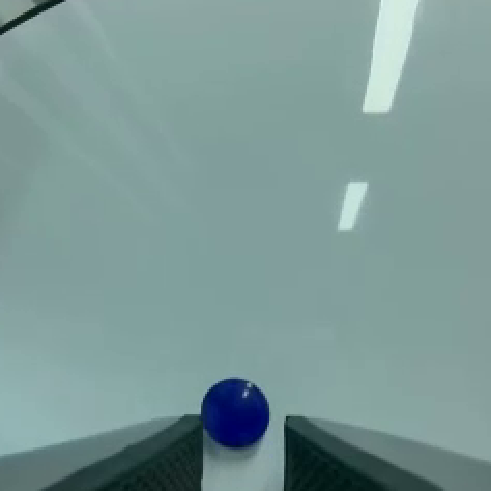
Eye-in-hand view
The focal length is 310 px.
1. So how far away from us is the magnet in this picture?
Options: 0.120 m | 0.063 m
0.120 m
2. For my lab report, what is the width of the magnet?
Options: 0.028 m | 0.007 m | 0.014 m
0.028 m
